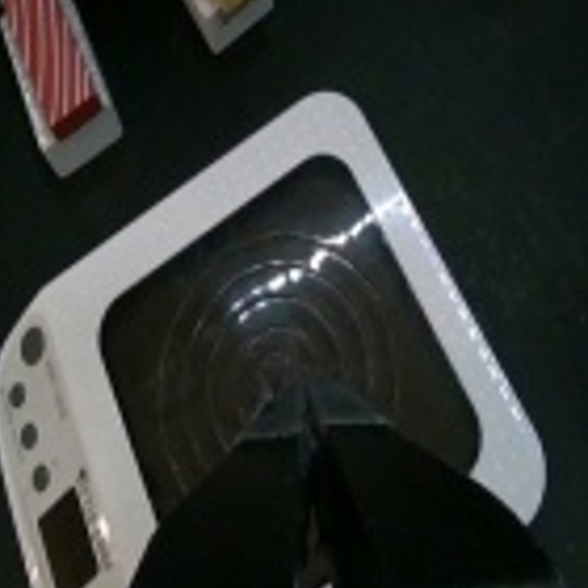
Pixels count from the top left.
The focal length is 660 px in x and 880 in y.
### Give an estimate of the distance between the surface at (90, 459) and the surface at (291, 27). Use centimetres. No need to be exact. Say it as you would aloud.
nineteen centimetres

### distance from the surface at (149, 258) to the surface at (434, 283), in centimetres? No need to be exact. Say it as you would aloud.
twelve centimetres

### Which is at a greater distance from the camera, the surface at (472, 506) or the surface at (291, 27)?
the surface at (291, 27)

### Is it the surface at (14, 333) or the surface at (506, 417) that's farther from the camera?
the surface at (14, 333)

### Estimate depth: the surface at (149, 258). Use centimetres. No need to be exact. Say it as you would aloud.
twenty-eight centimetres

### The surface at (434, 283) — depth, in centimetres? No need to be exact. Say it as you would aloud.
twenty-five centimetres

